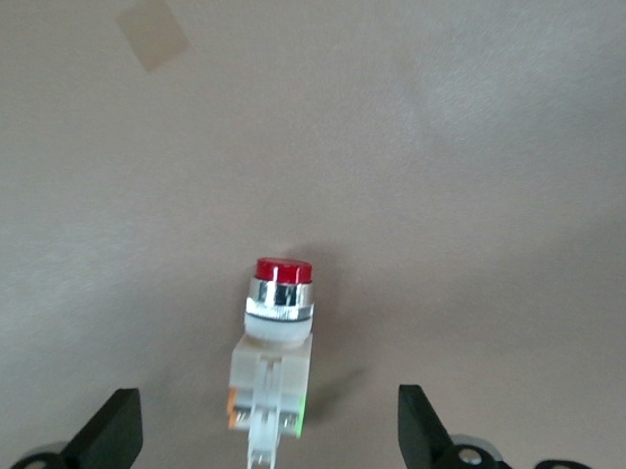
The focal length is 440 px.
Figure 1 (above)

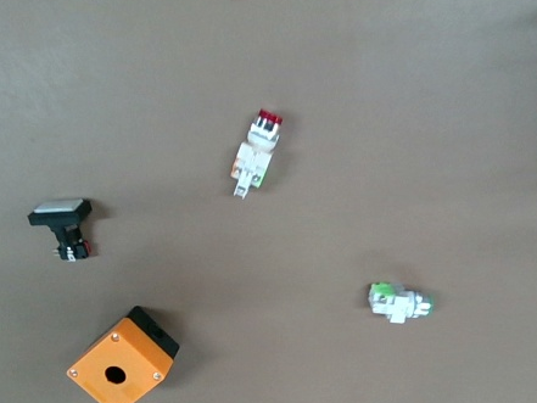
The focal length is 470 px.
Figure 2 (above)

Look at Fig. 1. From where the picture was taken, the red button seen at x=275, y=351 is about 6.9 inches away.
